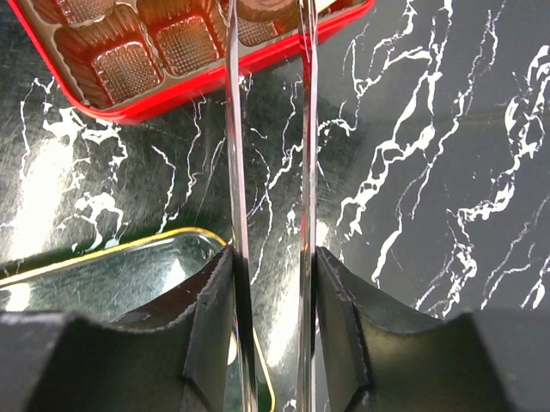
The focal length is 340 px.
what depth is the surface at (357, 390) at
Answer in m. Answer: about 0.070 metres
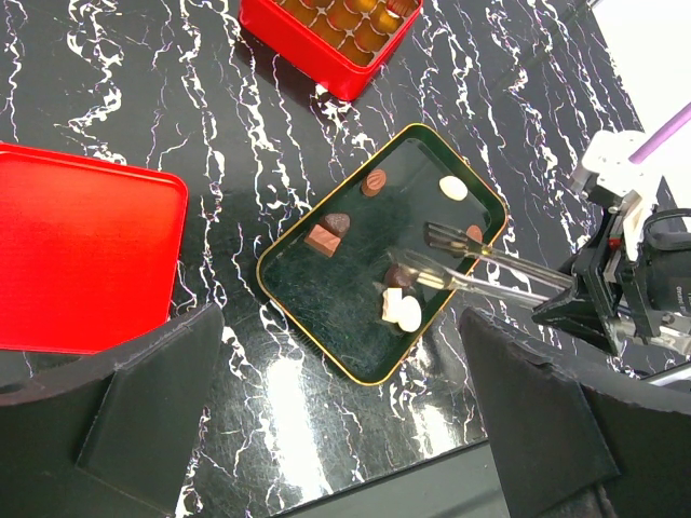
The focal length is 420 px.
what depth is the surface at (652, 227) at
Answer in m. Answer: about 0.292 metres
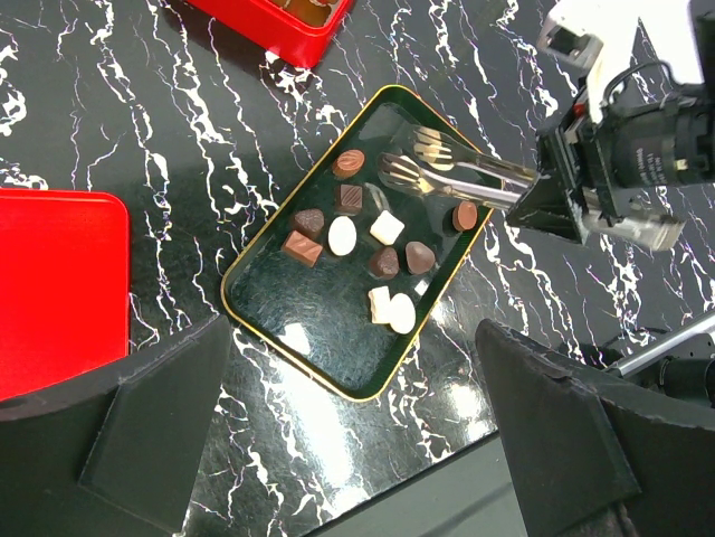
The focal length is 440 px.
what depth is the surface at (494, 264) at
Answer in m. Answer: about 0.508 metres
